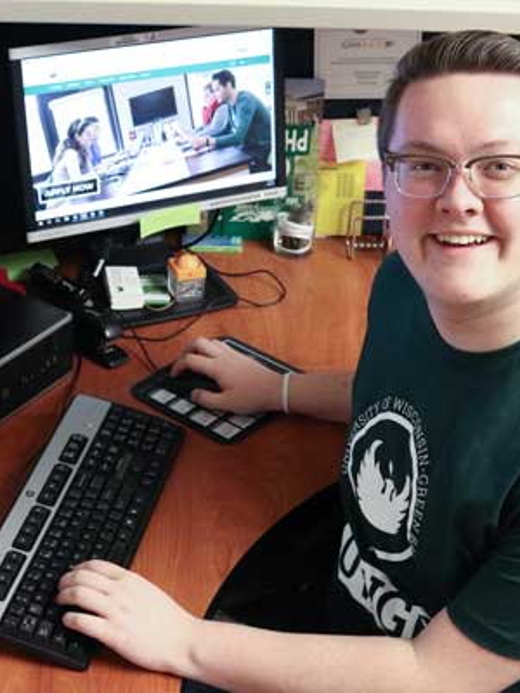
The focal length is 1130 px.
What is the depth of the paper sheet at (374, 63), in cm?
192.2
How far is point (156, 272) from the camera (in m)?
1.843
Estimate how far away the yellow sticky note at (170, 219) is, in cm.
181.3
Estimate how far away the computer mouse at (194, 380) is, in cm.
161.5
